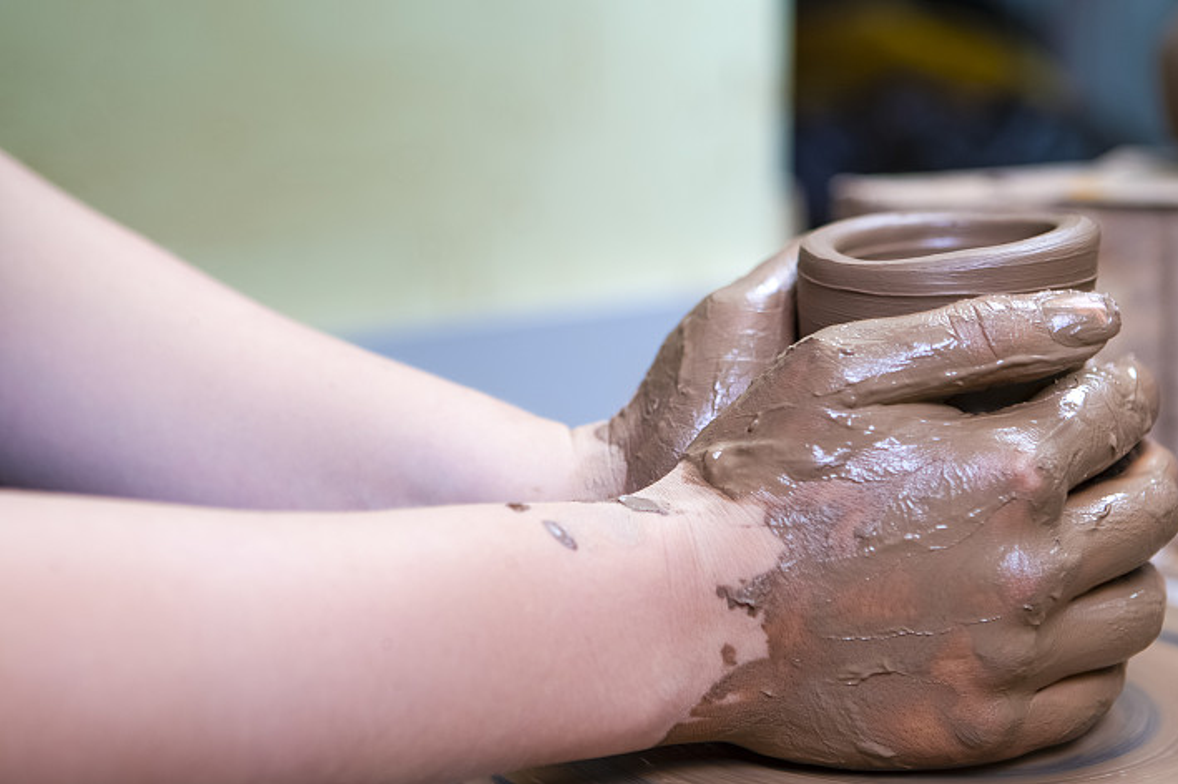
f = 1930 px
the clay cylinder at [937, 263] depth (from camera) (cm): 45.6
